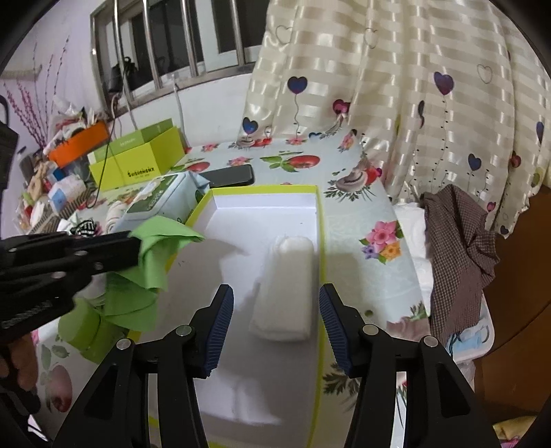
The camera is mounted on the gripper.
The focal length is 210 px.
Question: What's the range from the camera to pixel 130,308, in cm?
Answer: The camera is 11.0 cm from pixel 130,308.

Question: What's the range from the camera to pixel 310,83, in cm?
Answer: The camera is 37.3 cm from pixel 310,83.

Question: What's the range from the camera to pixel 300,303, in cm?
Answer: The camera is 15.8 cm from pixel 300,303.

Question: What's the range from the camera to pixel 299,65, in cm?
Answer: The camera is 33.9 cm from pixel 299,65.

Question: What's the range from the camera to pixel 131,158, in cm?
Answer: The camera is 40.9 cm from pixel 131,158.

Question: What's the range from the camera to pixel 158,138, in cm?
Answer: The camera is 42.0 cm from pixel 158,138.

